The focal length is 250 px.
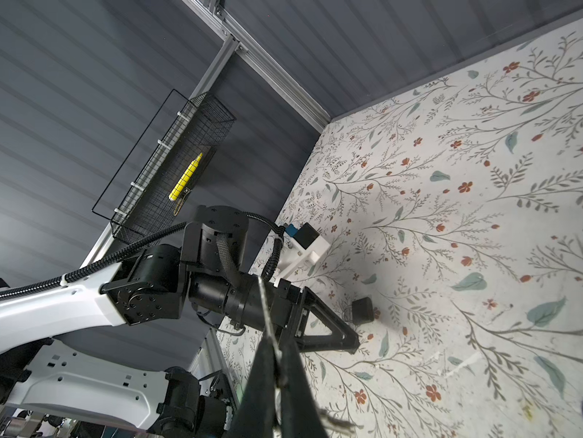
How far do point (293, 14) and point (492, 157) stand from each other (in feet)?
1.718

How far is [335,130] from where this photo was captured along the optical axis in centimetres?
74.7

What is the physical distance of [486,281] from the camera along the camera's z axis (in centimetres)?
27.1

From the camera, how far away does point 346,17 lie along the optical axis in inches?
20.66

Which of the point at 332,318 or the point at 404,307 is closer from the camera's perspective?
the point at 332,318

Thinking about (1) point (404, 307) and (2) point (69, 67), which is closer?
(1) point (404, 307)

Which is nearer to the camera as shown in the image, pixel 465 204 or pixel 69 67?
pixel 465 204

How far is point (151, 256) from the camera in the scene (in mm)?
284

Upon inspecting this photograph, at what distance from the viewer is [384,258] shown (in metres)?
0.386

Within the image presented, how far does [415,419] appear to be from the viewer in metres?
0.261

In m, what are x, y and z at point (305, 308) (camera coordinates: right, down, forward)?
(0.014, 0.090, 0.269)

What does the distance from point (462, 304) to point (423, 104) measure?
367 millimetres

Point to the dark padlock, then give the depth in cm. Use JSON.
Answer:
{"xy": [362, 311], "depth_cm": 36.0}

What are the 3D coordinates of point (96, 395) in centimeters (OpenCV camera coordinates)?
(-28.8, 24.3, 35.0)

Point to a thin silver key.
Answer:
(269, 329)

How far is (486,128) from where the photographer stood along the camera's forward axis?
1.169 ft

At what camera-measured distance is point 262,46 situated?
28.26 inches

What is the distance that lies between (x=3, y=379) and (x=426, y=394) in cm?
50.4

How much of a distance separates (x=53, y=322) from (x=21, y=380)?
12.2 centimetres
